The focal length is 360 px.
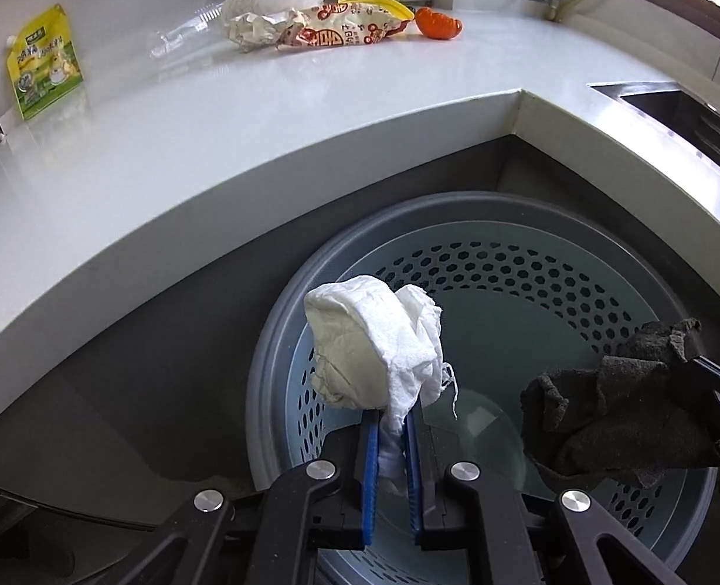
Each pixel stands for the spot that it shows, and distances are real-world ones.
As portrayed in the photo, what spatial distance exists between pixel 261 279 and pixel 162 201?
2.94 inches

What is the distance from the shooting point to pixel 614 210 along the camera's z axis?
188mm

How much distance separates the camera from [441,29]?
0.265 m

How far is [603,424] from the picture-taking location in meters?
0.119

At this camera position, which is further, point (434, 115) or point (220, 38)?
point (220, 38)

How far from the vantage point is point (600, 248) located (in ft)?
0.673

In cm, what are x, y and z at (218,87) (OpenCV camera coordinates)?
(-10.3, -14.5, 21.1)

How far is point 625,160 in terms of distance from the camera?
0.161 m

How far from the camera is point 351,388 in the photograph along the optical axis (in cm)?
10.8

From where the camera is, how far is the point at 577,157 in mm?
190

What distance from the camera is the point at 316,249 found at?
0.684 feet

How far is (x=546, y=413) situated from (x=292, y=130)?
6.87 inches

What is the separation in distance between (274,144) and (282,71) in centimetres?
11.7

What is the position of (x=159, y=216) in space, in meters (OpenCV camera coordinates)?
(-0.079, -0.030, 0.124)

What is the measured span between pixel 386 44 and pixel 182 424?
337 mm

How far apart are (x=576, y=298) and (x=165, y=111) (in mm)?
327

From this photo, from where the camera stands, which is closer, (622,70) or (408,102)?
(408,102)

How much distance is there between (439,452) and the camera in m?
0.086

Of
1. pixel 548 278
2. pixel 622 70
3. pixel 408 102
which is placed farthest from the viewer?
pixel 622 70

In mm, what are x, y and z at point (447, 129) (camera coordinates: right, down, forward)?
(48, -94, 187)

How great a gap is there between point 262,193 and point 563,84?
0.243 metres

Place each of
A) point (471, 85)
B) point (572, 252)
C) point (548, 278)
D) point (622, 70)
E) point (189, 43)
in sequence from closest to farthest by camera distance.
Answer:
point (471, 85)
point (572, 252)
point (548, 278)
point (622, 70)
point (189, 43)

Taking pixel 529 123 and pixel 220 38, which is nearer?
pixel 529 123
